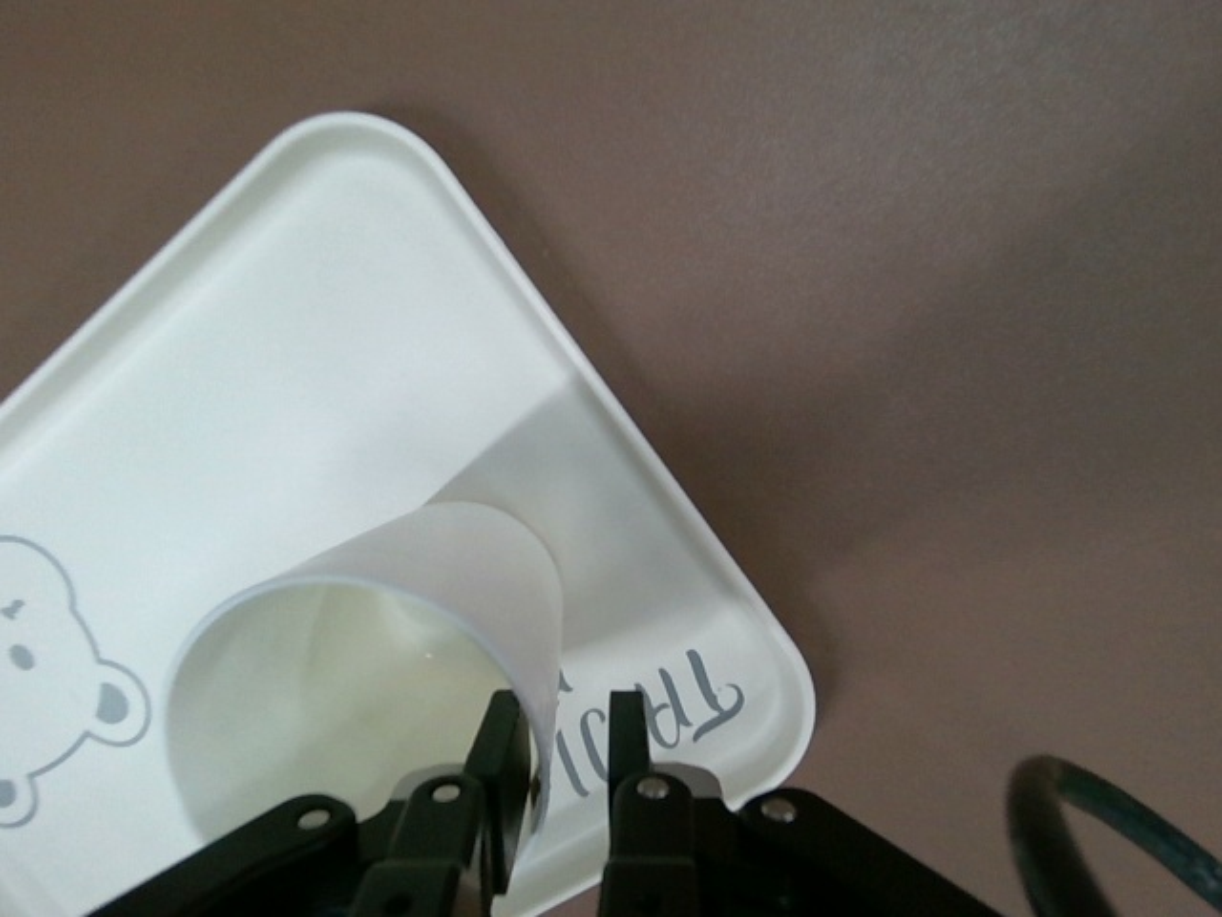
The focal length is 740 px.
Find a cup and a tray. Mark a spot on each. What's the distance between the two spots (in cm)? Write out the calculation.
Cup: pixel (346, 677), depth: about 18.2 cm
Tray: pixel (337, 358), depth: about 21.2 cm
Gap in the image plane: about 8.4 cm
Depth gap = 21.2 - 18.2 = 3.0 cm
Distance = sqrt(gap in the image plane^2 + depth gap^2) = sqrt(8.4^2 + 3.0^2) = 8.9 cm
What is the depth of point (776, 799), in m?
0.110
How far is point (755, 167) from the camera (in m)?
0.188
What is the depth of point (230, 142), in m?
0.206
